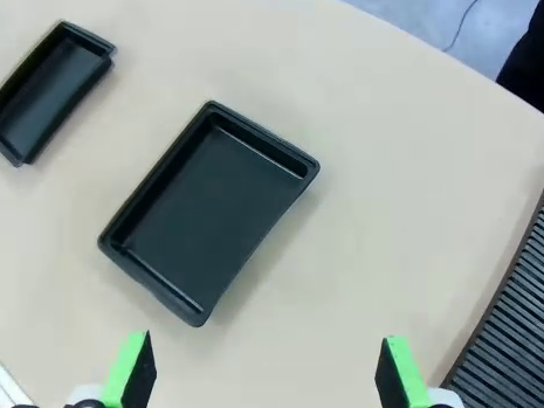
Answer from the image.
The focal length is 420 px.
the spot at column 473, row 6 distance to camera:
60.4 inches
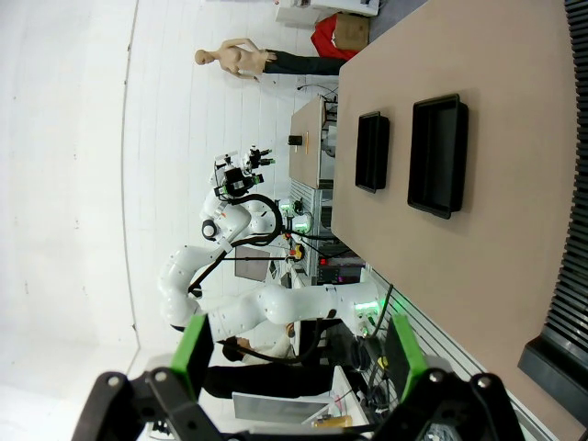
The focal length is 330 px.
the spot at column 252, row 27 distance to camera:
120.9 inches
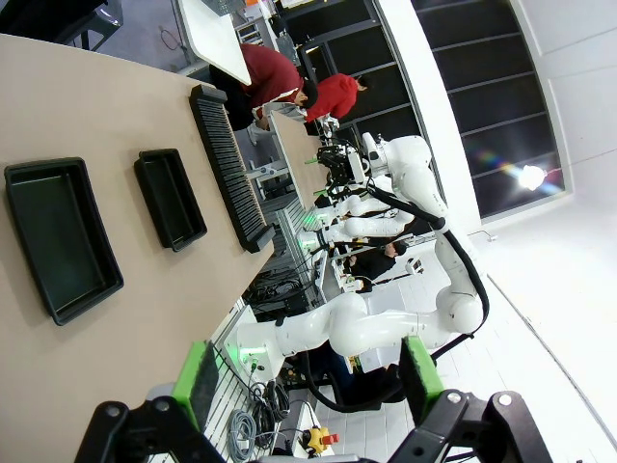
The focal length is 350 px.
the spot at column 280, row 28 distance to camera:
135.1 inches
